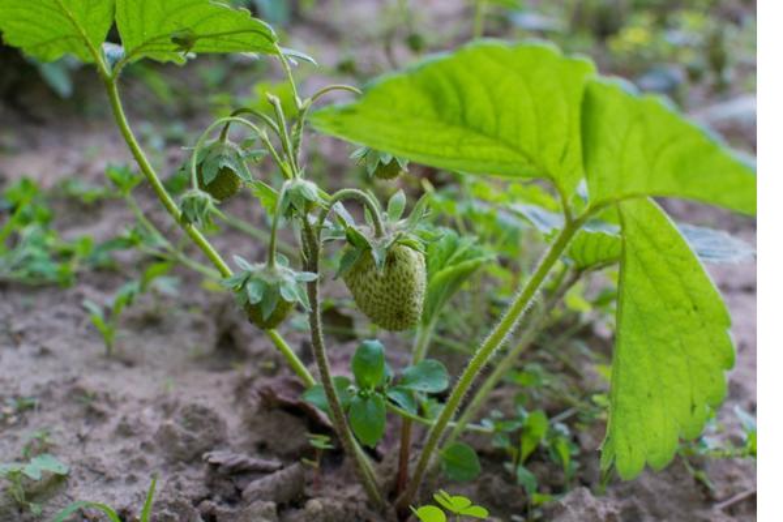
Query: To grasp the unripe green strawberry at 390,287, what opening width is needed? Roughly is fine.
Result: Around 2 centimetres.
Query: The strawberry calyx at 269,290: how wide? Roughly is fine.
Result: Around 2 centimetres.
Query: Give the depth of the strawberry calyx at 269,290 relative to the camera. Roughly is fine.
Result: Around 34 centimetres.
